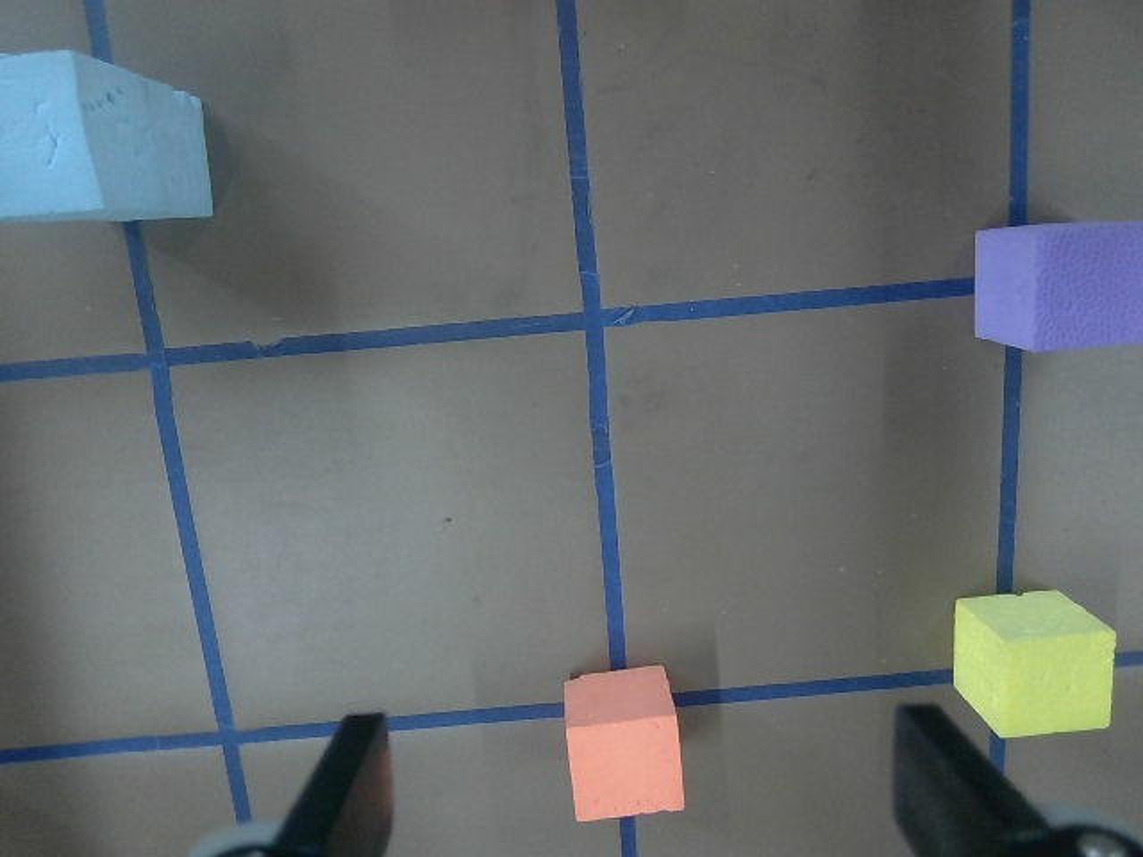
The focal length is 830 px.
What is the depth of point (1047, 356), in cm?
46.7
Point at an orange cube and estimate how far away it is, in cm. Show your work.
Pixel: (620, 718)
Opposite edges: (615, 672), (632, 814)
Apparent size = sqrt((632 - 615)^2 + (814 - 672)^2) = 143 px
Real size: about 7.7 cm
Depth = focal length * real size / apparent size = 830 * 7.7 / 143 = 44.7 cm
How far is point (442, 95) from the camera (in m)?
0.434
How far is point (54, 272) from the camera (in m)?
0.451
